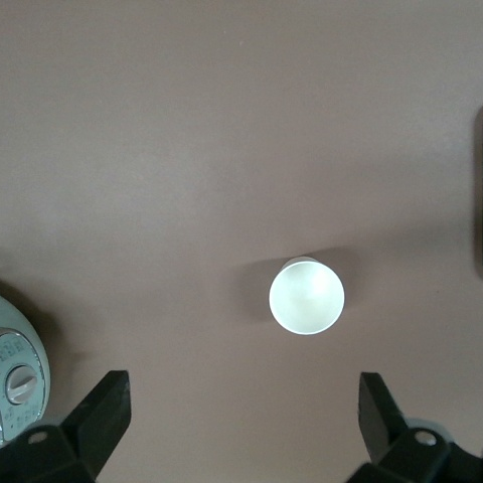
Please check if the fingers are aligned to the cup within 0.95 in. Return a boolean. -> False
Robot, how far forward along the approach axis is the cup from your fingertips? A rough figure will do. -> 11 in.
